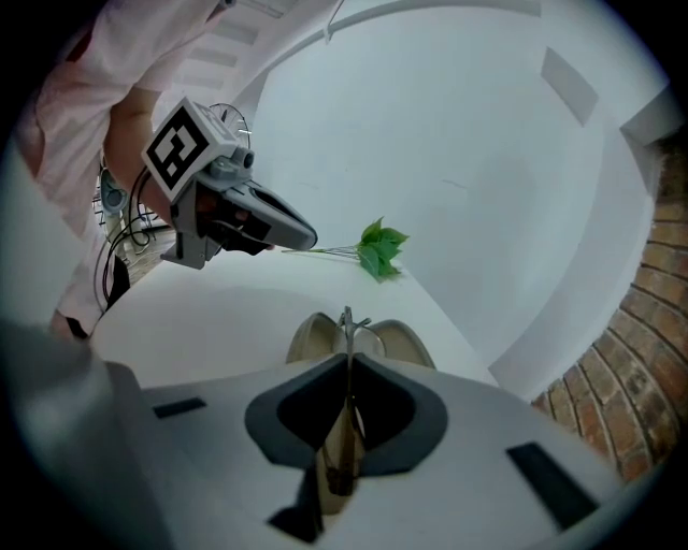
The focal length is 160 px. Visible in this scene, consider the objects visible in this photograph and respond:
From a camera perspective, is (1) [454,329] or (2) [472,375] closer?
(2) [472,375]

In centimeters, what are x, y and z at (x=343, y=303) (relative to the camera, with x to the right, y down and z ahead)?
(-0.8, 5.4, 28.0)

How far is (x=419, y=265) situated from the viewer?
1.895 ft

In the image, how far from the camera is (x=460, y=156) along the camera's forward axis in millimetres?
404

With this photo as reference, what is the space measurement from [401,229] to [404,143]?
0.344 meters

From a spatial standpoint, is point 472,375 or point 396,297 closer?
point 472,375

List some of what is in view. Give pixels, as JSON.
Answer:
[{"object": "glasses", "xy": [347, 321]}, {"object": "case", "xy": [404, 345]}]

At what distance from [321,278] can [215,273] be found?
0.209 meters

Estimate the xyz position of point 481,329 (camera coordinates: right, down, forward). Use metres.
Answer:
(0.470, 0.201, 0.459)

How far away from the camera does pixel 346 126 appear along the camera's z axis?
63.8cm

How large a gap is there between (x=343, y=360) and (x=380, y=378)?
0.100ft

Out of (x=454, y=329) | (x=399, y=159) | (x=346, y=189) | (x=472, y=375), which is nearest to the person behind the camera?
(x=472, y=375)

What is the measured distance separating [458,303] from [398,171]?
54.4 cm

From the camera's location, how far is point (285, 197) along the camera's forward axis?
1035mm

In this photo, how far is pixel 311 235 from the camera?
178 millimetres

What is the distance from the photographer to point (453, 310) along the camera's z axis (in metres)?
0.521

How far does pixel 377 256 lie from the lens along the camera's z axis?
0.366 meters

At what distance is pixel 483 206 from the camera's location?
15.86 inches
